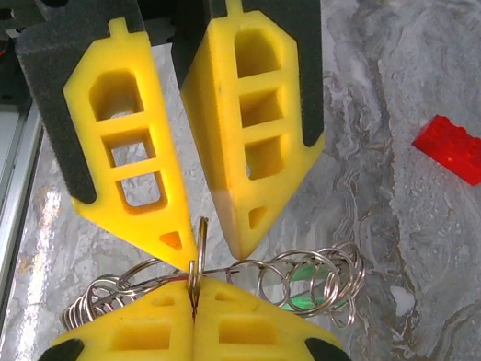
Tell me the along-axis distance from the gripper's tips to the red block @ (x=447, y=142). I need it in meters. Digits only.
0.227
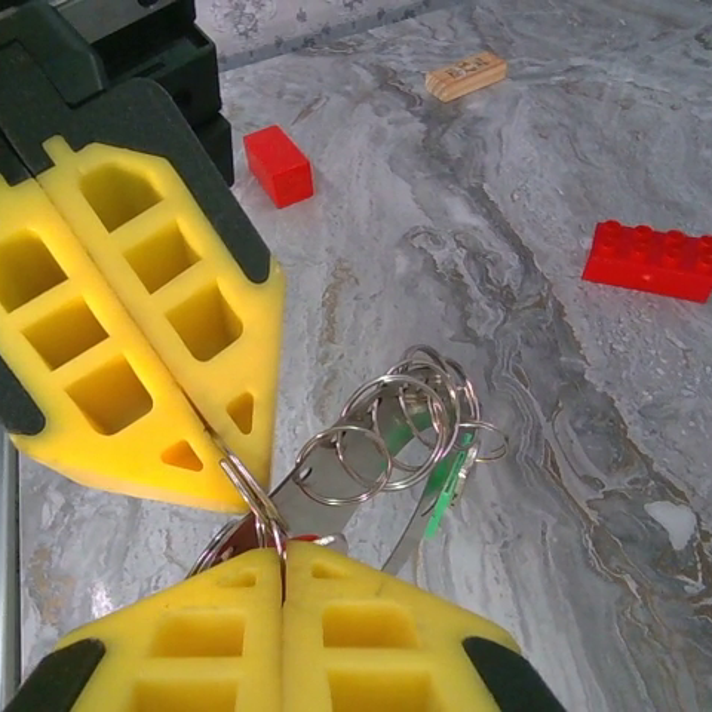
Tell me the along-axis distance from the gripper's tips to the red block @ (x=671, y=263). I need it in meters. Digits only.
0.233
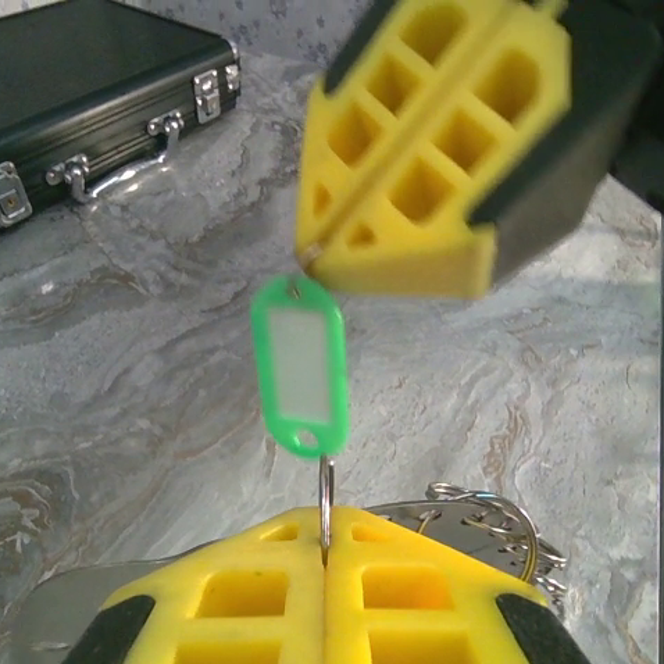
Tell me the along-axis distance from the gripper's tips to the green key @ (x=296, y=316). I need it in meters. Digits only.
0.037
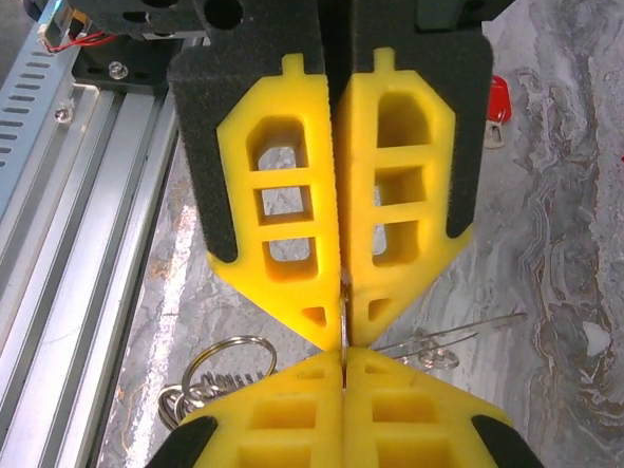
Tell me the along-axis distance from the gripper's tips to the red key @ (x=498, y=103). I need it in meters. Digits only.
0.268
